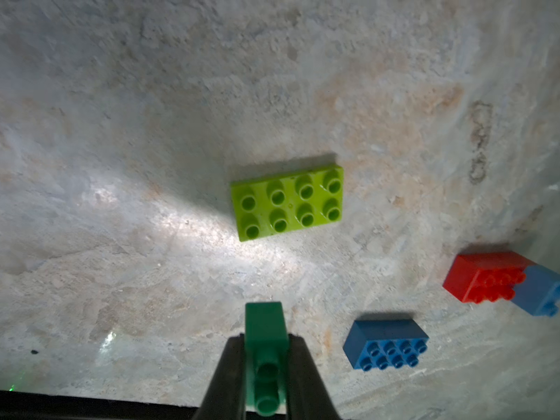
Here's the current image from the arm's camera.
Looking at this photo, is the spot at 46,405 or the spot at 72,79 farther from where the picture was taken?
The spot at 46,405

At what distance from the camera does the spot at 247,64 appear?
11.0 cm

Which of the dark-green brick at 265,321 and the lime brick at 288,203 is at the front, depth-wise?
The dark-green brick

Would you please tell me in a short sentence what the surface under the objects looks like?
It is mottled grey with brownish stains and patches.

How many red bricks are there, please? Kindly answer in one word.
One

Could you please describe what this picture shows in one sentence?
Several colourful toy building bricks lie on a mottled grey surface, with a dark-green one between the gripper's dark fingers at the bottom.

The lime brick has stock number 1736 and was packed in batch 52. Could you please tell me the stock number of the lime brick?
Stock number 1736

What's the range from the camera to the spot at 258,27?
10.6 cm

